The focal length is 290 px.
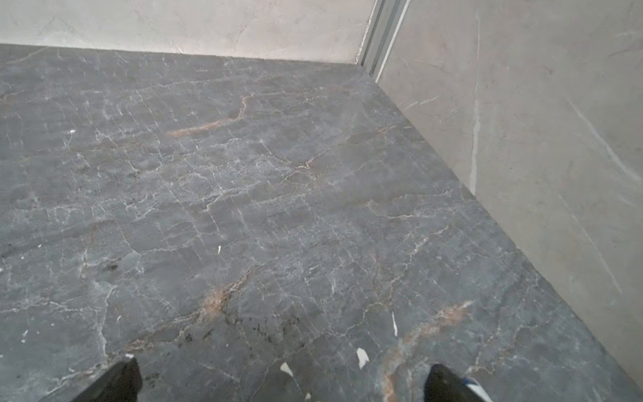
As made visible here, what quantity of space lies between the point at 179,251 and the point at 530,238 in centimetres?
34.5

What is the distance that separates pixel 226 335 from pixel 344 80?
371 mm

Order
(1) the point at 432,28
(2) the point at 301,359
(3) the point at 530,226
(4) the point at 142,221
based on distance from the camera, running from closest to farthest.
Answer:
(2) the point at 301,359 < (4) the point at 142,221 < (3) the point at 530,226 < (1) the point at 432,28

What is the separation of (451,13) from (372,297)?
1.182 ft

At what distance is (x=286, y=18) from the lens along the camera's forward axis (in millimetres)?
426

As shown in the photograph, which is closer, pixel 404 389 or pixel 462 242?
pixel 404 389

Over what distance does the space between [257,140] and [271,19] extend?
0.225 meters

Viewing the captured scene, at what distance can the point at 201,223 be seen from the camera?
21.1 centimetres

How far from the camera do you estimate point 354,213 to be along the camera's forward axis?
0.260 m

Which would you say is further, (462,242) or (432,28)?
(432,28)

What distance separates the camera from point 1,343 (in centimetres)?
12.9

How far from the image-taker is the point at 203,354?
0.510 ft

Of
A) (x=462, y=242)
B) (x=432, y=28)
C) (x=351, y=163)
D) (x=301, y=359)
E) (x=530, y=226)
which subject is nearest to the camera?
(x=301, y=359)

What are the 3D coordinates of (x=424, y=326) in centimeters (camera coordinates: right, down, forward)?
(6.8, 8.0, 20.8)

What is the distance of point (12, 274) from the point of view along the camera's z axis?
0.150m

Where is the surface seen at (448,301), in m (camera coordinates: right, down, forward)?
(0.091, 0.069, 0.228)

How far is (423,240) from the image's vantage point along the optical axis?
0.857 feet

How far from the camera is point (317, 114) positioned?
35.5 cm

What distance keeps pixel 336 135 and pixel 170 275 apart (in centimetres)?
22.3

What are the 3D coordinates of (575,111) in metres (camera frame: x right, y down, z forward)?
(0.228, -0.076, 0.306)

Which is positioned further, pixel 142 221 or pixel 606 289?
pixel 606 289

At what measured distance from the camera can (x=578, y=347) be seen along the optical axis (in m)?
0.233

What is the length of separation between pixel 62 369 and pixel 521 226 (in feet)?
1.330
